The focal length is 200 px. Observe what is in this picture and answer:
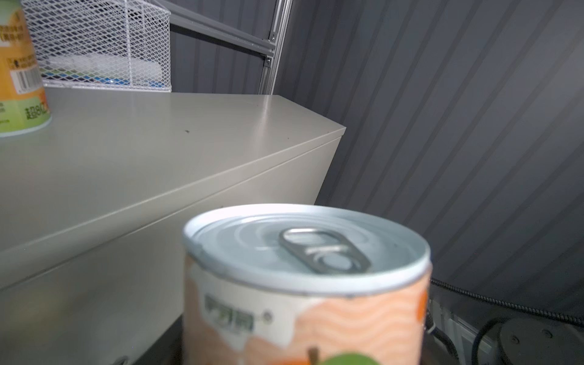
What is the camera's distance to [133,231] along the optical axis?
0.471 ft

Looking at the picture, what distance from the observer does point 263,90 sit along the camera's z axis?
695mm

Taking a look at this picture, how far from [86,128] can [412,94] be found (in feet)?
1.934

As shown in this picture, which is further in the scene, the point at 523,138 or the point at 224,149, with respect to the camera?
the point at 523,138

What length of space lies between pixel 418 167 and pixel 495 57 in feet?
0.806

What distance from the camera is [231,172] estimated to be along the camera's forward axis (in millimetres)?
205

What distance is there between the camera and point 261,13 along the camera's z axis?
56.1 centimetres

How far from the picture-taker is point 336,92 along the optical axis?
0.589m

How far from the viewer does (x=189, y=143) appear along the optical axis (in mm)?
215

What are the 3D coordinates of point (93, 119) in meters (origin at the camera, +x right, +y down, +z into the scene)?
(-0.192, -0.057, 0.197)

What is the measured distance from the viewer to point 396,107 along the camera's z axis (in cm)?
52.2

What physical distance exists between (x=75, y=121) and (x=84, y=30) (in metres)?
0.140

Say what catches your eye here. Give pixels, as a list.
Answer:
- silver pull-tab lid (315,249)

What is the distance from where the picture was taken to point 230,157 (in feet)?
0.711

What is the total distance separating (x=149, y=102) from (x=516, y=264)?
0.796 metres

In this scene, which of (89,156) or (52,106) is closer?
(89,156)

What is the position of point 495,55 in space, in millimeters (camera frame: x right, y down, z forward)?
(405, -237, 408)

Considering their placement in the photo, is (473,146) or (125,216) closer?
(125,216)
